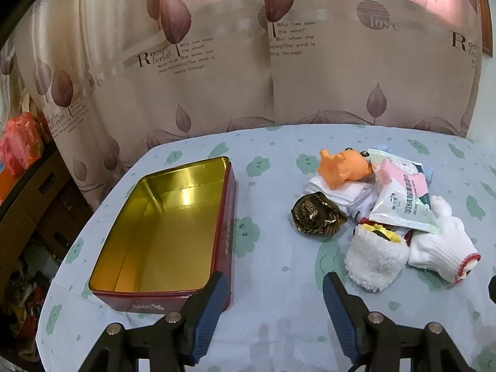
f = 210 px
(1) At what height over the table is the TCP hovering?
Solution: 0.086 meters
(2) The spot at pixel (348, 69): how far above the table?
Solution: 0.148 meters
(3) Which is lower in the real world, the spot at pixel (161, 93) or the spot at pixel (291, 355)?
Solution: The spot at pixel (291, 355)
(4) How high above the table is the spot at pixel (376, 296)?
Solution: 0.000 meters
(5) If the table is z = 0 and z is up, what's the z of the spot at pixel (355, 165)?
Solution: 0.048 meters
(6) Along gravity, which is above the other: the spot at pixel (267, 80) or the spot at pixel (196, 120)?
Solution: The spot at pixel (267, 80)
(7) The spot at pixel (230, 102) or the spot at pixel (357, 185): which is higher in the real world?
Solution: The spot at pixel (230, 102)
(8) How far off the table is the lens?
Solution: 0.203 meters
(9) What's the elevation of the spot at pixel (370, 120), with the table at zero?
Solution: 0.017 meters
